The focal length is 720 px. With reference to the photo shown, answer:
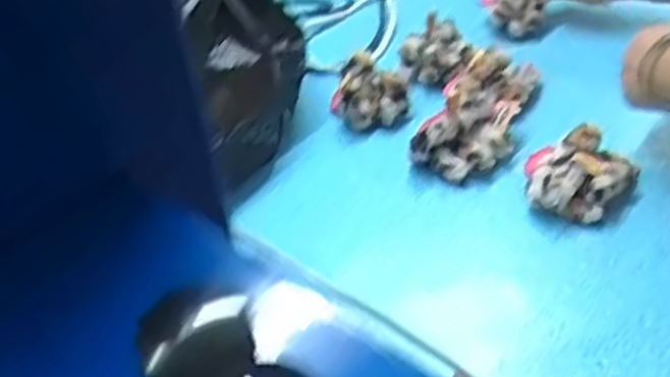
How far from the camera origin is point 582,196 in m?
0.604

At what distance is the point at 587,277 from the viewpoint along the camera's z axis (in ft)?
1.824

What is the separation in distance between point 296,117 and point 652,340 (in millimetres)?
426

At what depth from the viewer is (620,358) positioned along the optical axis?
0.501 meters

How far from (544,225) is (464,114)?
147mm

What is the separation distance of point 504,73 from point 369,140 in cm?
16.8

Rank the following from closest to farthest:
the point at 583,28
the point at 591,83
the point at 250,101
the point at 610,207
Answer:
the point at 610,207
the point at 250,101
the point at 591,83
the point at 583,28

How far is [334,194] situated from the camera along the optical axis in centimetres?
70.6

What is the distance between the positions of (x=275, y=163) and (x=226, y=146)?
8.0 centimetres

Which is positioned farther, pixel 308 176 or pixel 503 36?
pixel 503 36

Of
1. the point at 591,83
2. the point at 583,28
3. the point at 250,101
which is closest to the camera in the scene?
the point at 250,101

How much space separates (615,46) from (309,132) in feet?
1.158

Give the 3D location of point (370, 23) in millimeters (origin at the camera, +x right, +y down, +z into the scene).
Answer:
(49, -232, 1011)

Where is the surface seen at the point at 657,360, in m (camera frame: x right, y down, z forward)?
(0.222, 0.118, 0.494)

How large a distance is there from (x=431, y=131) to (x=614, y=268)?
8.46 inches

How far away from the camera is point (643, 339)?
50.3 cm

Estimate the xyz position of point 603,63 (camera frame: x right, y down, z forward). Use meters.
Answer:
(0.290, -0.135, 0.776)

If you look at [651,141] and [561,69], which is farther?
[561,69]

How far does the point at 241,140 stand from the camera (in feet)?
2.171

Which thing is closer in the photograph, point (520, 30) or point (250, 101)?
point (250, 101)

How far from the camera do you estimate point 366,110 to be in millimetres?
750

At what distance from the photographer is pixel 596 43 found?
80.6 cm

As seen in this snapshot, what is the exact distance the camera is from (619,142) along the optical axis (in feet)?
2.282
